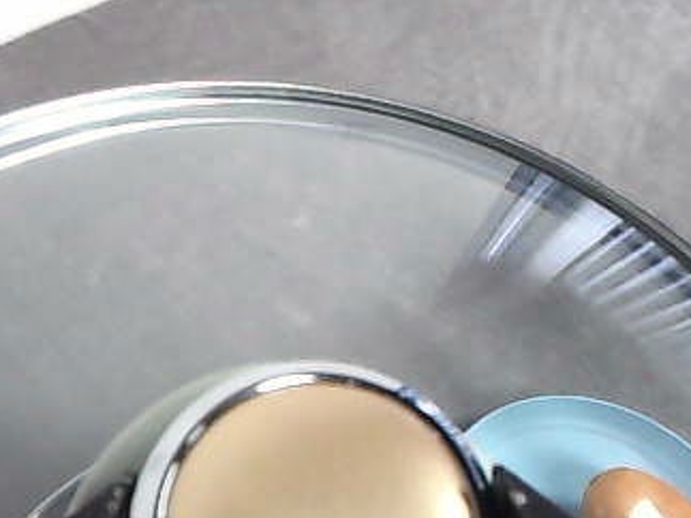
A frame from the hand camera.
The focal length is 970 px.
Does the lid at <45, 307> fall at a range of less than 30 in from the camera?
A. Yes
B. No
A

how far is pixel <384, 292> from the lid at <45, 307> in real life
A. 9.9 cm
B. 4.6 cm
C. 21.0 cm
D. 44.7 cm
C

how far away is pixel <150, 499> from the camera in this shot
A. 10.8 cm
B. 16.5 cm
A

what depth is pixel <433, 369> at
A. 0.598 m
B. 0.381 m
A

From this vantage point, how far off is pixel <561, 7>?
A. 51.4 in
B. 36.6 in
B

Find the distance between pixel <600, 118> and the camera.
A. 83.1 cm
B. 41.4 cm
A

